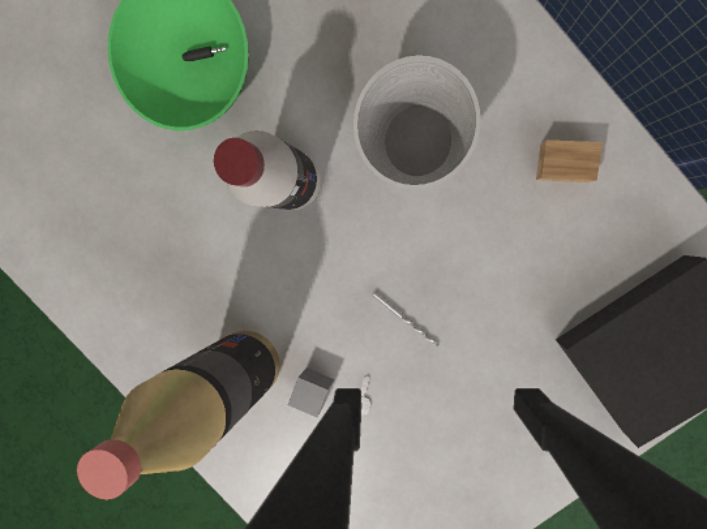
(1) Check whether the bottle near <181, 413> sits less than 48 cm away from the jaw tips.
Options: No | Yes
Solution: Yes
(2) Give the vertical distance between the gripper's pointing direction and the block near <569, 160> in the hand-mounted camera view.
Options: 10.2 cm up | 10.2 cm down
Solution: 10.2 cm up
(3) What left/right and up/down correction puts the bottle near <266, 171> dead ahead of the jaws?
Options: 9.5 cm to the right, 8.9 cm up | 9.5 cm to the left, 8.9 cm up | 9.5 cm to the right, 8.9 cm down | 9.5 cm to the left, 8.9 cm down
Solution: 9.5 cm to the left, 8.9 cm up
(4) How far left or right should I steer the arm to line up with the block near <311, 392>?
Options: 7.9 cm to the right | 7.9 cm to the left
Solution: 7.9 cm to the left
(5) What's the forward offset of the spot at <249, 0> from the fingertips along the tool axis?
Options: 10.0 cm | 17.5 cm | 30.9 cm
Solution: 30.9 cm
